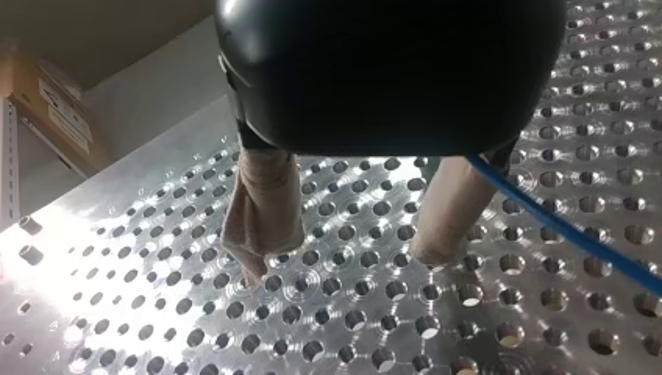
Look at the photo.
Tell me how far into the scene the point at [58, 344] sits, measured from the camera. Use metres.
0.229 metres.

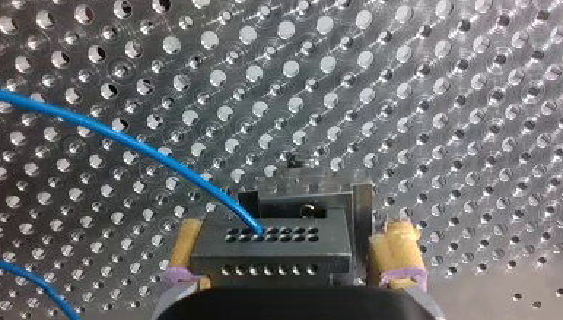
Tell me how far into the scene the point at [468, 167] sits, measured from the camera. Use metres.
0.280 metres.

